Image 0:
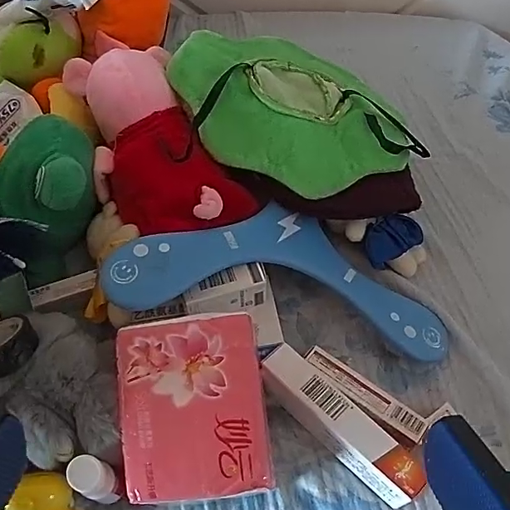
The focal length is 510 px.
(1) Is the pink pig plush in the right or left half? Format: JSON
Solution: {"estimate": "left"}
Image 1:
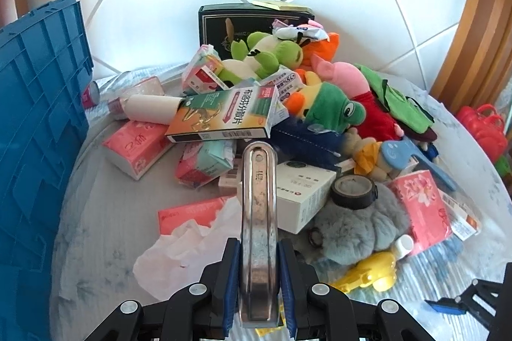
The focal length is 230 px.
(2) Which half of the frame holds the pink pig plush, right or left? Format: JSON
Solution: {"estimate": "right"}
